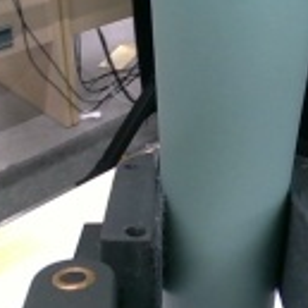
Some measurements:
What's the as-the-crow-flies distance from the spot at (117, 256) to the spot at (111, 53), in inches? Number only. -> 67.9
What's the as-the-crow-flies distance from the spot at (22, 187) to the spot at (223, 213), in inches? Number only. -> 64.5
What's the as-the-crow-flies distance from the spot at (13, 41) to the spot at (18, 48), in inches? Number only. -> 1.0
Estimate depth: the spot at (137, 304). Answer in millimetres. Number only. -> 76
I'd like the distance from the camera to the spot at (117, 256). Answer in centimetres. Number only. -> 7.4
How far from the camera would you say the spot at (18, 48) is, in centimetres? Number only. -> 144.7
